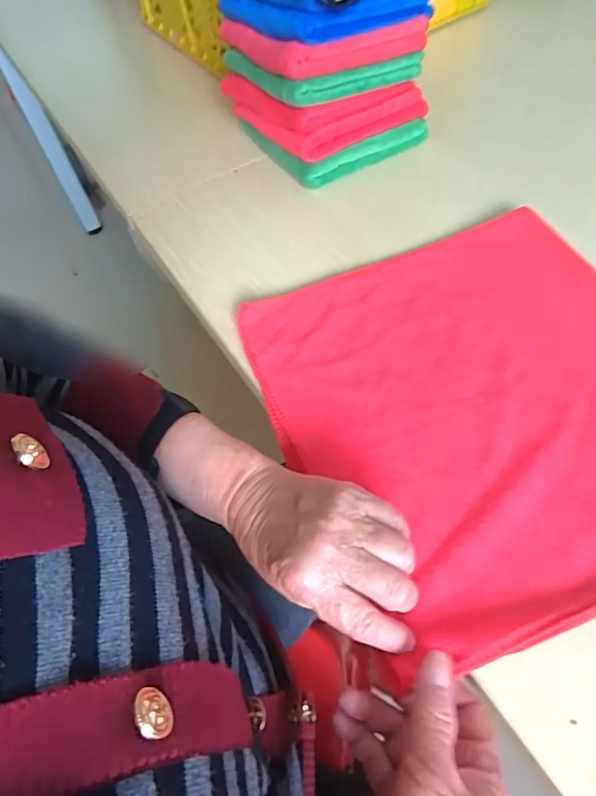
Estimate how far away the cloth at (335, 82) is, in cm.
53.5
